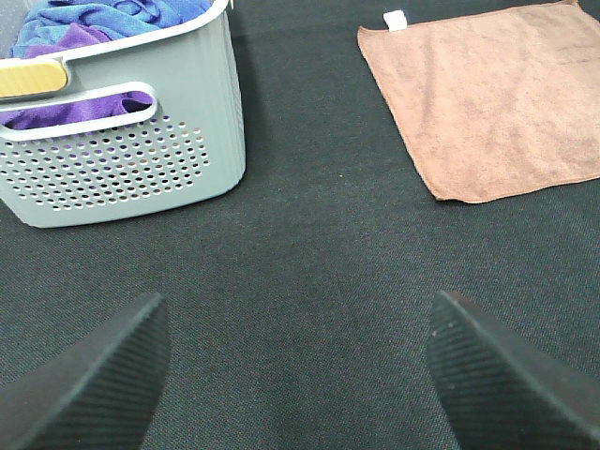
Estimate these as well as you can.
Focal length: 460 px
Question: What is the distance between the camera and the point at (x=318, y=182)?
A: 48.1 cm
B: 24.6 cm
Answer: A

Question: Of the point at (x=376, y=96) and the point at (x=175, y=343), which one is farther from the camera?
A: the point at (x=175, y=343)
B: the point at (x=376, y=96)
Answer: B

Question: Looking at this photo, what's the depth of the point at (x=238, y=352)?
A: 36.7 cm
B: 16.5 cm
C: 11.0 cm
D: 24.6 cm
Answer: A

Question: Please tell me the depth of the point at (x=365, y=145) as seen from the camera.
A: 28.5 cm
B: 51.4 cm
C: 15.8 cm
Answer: B

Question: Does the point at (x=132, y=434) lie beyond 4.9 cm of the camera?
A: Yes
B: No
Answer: A

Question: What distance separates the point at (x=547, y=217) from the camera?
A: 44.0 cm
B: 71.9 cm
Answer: A

